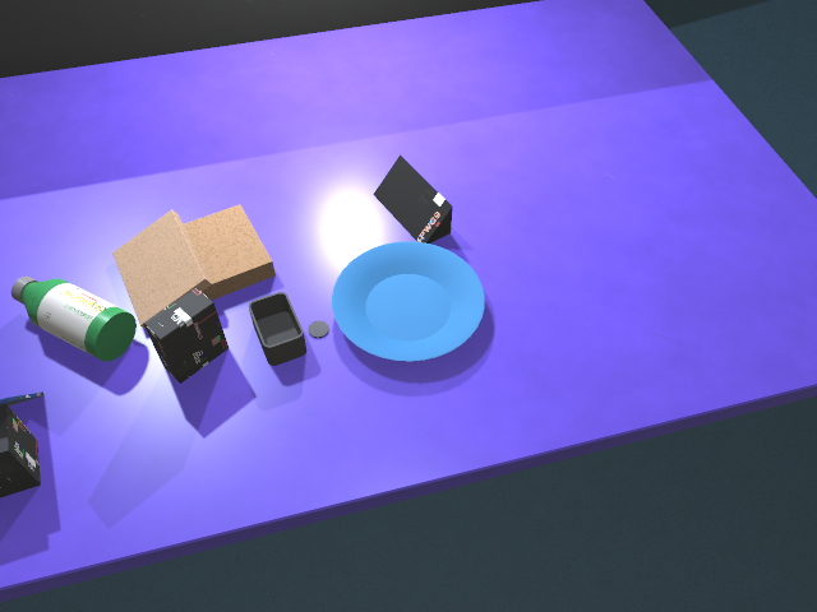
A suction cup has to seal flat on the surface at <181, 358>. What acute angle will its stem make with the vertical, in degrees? around 90 deg
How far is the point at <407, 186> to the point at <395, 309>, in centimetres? around 18.0 cm
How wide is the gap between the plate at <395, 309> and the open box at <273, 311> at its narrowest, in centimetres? around 4.0 cm
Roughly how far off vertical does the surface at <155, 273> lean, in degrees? around 67 deg
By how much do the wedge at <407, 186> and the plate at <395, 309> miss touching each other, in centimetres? around 2.0 cm
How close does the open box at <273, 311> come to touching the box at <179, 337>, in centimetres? around 3.4 cm
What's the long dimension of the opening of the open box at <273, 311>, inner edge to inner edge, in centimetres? around 6.4 cm
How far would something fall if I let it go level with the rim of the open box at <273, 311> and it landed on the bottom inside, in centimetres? around 3.3 cm
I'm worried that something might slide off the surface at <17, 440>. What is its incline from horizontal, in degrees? around 90 deg
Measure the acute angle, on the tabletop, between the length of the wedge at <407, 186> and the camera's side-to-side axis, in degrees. around 56 deg
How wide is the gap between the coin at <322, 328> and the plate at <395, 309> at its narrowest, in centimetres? around 2.0 cm
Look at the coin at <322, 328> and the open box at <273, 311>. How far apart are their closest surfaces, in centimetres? around 1.0 cm
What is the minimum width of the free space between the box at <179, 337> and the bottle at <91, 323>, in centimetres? around 5.3 cm
